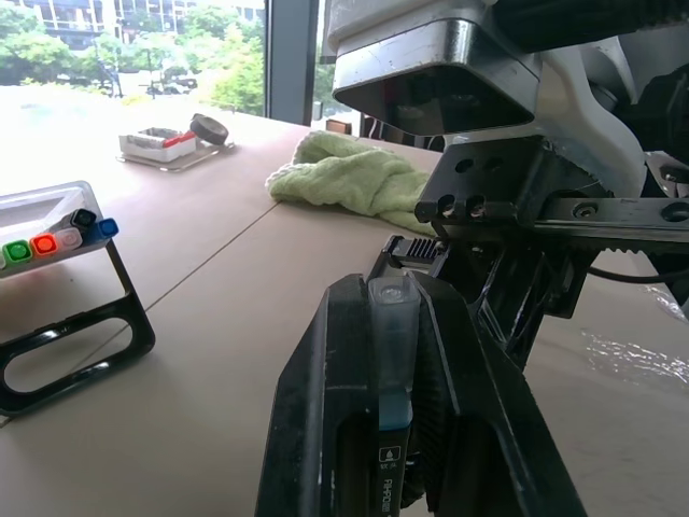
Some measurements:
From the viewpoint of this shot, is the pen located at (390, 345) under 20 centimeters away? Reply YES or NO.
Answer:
YES.
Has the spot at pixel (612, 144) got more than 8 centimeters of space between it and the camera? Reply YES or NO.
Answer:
YES.
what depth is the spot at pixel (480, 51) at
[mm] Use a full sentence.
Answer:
The spot at pixel (480, 51) lies at roughly 79 millimeters from the camera.
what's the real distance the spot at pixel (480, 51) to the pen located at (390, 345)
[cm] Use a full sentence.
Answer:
The distance separating the spot at pixel (480, 51) and the pen located at (390, 345) is roughly 5.7 centimeters.
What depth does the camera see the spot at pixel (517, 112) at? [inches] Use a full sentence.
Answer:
The camera sees the spot at pixel (517, 112) at a depth of 3.7 inches.
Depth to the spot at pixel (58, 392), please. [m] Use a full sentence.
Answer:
From the lens, the spot at pixel (58, 392) is about 0.215 meters away.
